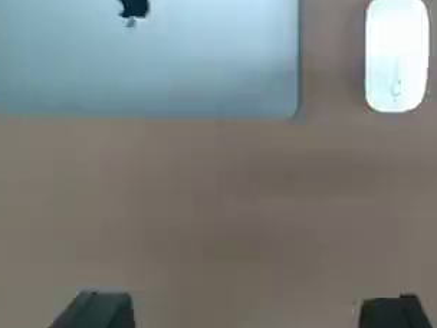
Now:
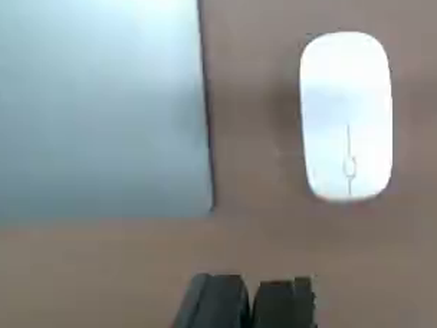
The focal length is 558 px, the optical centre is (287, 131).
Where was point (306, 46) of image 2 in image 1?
[371, 1]
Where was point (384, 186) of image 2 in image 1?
[418, 104]
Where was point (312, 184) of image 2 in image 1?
[368, 99]
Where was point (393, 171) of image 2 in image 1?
[425, 94]
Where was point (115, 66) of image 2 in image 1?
[237, 9]
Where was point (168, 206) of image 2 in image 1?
[266, 111]
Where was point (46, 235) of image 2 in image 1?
[176, 128]
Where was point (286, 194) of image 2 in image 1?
[348, 107]
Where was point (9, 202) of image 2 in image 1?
[153, 102]
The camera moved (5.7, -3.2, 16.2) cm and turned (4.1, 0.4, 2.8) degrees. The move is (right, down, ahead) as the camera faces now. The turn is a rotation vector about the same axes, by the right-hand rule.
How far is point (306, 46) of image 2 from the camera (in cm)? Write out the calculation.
Same point in image 1: (371, 1)
Lens distortion: small
Without the rotation = (371, 1) rotated by (-4.1, -0.4, -2.8) degrees = (360, 39)
Disparity in x = 360 - 306 = 54 px
Pixels from centre = 360 - 287 = 73 px
Depth = (focal length * move right - pixels from centre * move ahead) / disparity = (558 * 5.7 - 73 * 16.2) / 54 = (3180.6 - 1182.6) / 54 = 1998 / 54 = 37.0 cm
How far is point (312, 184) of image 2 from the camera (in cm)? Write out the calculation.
Same point in image 1: (368, 99)
Lens distortion: small
Without the rotation = (368, 99) rotated by (-4.1, -0.4, -2.8) degrees = (363, 135)
Disparity in x = 363 - 312 = 51 px
Pixels from centre = 363 - 287 = 76 px
Depth = (focal length * move right - pixels from centre * move ahead) / disparity = (558 * 5.7 - 76 * 16.2) / 51 = (3180.6 - 1231.2) / 51 = 1949.4 / 51 = 38.2 cm
